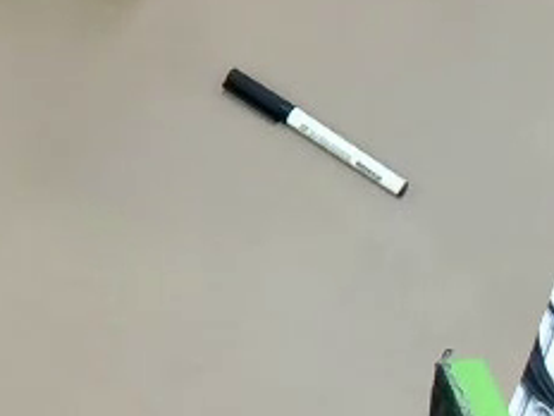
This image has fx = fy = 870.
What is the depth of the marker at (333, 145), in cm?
55.9
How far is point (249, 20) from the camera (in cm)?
58.7
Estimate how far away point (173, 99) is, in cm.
57.3
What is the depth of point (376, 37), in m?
0.568
